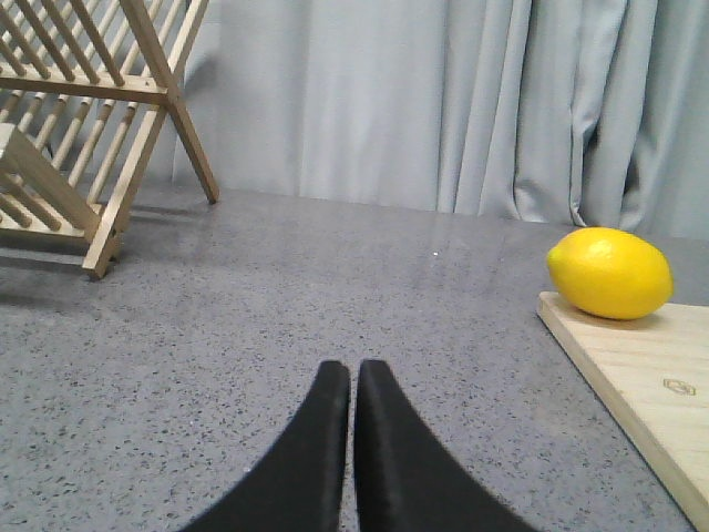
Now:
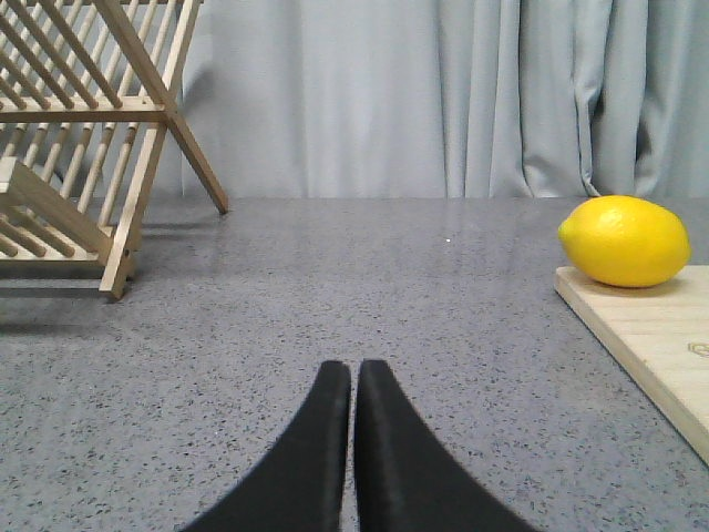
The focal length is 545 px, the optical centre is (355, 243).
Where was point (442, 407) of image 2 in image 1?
hidden
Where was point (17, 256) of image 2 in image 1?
[1, 224]
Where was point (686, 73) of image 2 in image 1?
[680, 116]
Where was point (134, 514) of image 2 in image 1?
[103, 497]
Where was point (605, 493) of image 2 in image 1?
[574, 518]
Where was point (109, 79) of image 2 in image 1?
[113, 55]
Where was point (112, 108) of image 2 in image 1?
[113, 85]
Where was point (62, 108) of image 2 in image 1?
[63, 79]
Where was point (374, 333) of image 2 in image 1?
[357, 338]
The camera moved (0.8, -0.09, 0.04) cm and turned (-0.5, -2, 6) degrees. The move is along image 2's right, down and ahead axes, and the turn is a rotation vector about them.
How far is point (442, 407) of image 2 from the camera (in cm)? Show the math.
In image 1: hidden, so can't triangulate
Depth by eye ≈ 29.4 cm
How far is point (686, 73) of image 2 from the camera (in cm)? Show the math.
In image 1: (680, 116)
Lens distortion: small
Without the rotation = (680, 116) rotated by (0.5, 2, -6) degrees = (691, 73)
Disparity in x = 691 - 686 = 5 px, too small to triangulate
Depth by eye ≈ 69.5 cm
